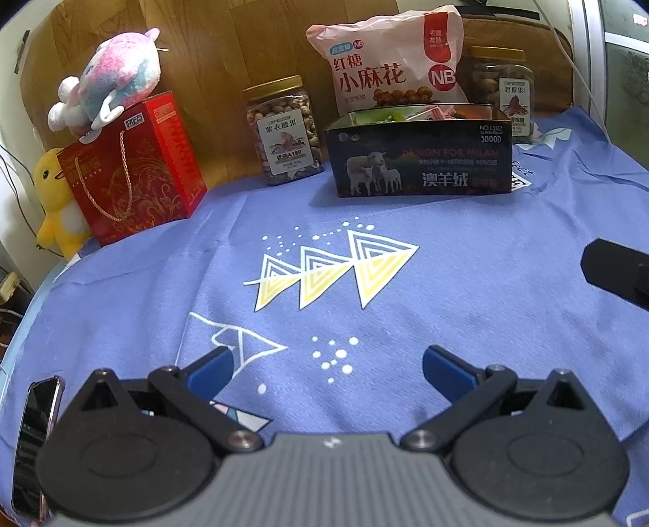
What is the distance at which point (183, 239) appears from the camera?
0.34 meters

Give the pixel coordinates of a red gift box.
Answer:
(134, 166)

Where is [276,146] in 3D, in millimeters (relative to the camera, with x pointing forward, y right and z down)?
(394, -80, -184)

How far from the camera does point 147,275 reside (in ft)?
0.98

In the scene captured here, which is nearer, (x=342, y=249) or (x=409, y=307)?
(x=409, y=307)

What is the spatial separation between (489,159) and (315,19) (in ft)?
1.14

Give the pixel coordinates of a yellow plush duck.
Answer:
[56, 202]

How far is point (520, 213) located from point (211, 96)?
48.0 cm

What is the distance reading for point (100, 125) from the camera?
266 millimetres

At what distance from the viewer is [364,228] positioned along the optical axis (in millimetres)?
278

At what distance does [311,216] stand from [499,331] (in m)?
0.22

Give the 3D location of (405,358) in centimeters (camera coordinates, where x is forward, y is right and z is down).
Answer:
(17.4, 4.4, 4.9)

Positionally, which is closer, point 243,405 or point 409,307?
point 243,405

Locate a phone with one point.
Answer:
[36, 442]

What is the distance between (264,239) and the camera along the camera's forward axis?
29.9cm

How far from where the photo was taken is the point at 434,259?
23.1 centimetres

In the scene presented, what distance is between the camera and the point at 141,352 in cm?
21.4

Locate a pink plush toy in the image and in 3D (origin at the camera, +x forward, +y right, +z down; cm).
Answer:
(109, 93), at (25.8, -29.5, -24.2)

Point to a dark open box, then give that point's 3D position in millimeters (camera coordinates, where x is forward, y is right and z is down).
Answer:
[422,161], at (288, 93, -120)

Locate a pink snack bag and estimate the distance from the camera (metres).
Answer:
(389, 65), 0.343 metres

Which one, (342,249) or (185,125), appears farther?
(185,125)

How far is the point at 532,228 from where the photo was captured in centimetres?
23.0

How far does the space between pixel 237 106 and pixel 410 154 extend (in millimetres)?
318
